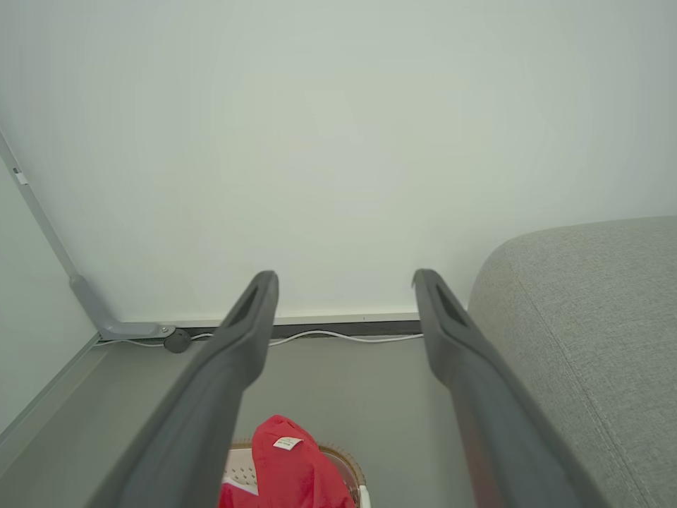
- Seen from the camera, which is farther off, the spot at (254, 237) or the spot at (648, 345)?
- the spot at (254, 237)
